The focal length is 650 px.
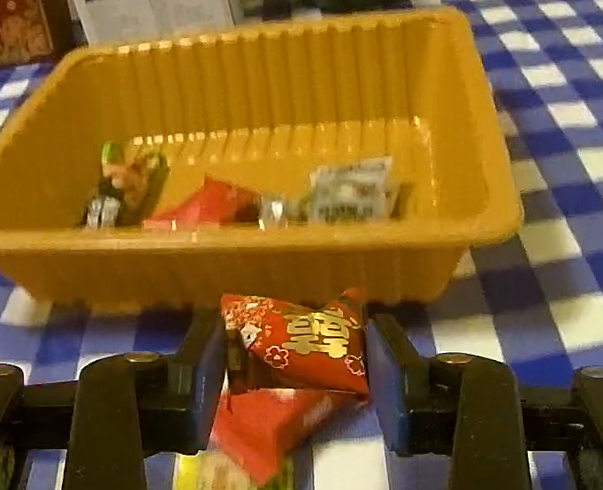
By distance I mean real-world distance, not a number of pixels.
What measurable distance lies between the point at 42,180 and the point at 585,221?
1.014 ft

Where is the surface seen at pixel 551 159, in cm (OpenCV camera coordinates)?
(14.8, -4.8, 37.1)

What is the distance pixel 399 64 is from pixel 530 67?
0.121m

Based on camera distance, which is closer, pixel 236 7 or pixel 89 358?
pixel 89 358

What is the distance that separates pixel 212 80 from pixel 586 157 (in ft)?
0.806

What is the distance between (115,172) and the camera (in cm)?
37.6

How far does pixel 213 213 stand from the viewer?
329 millimetres

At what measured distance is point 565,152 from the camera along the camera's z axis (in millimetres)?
374

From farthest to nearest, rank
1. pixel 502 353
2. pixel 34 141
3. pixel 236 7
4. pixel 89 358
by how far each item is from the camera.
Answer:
pixel 236 7 → pixel 34 141 → pixel 89 358 → pixel 502 353

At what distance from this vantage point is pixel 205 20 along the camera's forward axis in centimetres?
54.5

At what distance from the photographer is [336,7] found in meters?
0.572

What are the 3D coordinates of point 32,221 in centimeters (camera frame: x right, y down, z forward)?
(-15.3, -1.1, 35.6)

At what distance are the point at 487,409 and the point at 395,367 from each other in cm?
2.5

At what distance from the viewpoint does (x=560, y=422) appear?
84 mm

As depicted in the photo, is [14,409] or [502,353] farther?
[502,353]

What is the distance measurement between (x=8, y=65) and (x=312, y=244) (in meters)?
0.484

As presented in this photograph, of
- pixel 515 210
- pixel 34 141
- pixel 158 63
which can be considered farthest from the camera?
pixel 158 63

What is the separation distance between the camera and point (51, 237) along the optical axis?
275 mm

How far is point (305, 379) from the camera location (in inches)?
5.56

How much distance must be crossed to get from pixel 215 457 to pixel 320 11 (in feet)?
1.502

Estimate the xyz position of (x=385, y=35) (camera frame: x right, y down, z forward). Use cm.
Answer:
(5.3, -13.1, 40.0)

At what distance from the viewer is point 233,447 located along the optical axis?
24.2 centimetres

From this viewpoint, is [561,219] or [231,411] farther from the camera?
[561,219]
